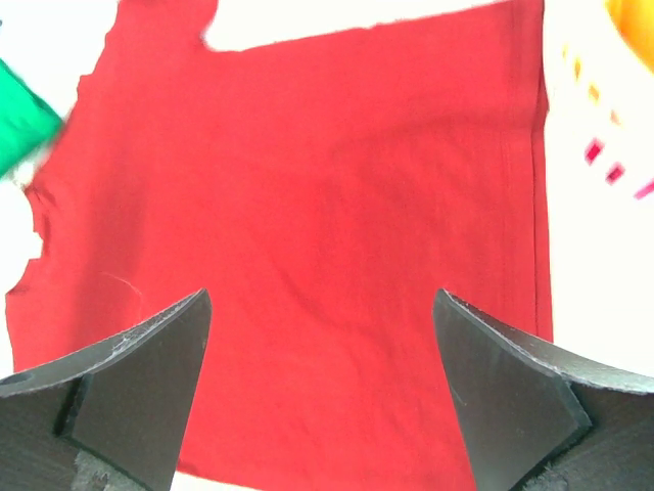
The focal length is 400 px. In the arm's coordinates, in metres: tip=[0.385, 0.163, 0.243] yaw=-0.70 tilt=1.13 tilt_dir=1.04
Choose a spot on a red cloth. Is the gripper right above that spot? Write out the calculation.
Red cloth: at (323, 179)
Where the gripper would land: (405, 324)
Error right in the picture ≈ -0.074 m
Error up in the picture ≈ 0.145 m
Picture right, in the arm's axes = (cos(yaw), sin(yaw)) = (cos(-0.70), sin(-0.70)) = (0.765, -0.644)
Picture up, in the arm's axes = (-sin(yaw), cos(yaw)) = (0.644, 0.765)
Move = error right × picture right + error up × picture up = -0.074 × (0.765, -0.644) + 0.145 × (0.644, 0.765) = (0.037, 0.159) m
Goal = tip + move = (0.385, 0.163) + (0.037, 0.159) = (0.422, 0.322) m
Length of the move = √(0.037² + 0.159²) = 0.163 m
Lined up (within 0.02 m)? 0.163 ≥ 0.02, so no
